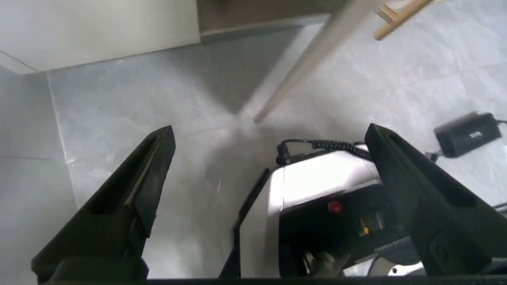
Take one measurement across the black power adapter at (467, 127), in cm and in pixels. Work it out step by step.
True span ≈ 13.1 cm
Endpoints: (463, 115), (476, 148)
Apparent span = √((476 − 463)² + (148 − 115)²) = 35 px
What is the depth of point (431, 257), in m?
0.089
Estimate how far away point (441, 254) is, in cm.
8.4
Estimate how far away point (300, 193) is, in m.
0.570
